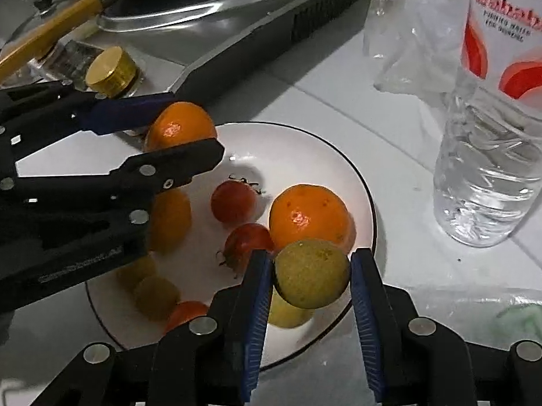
Hey, how wide's the tomato near [232, 202]? Tell me briefly.
About 29 mm, judging by the image.
What depth would a depth sensor at the camera report for the tomato near [232, 202]? Tell me briefly.
It's about 210 mm away.
How far is the orange near [184, 121] from me, looking through this camera? Tell me briefly.
Roughly 178 mm.
How far apart are the orange near [184, 121] and the plate near [271, 155] in real space, point to point? Tell me briefly.
Close to 83 mm.
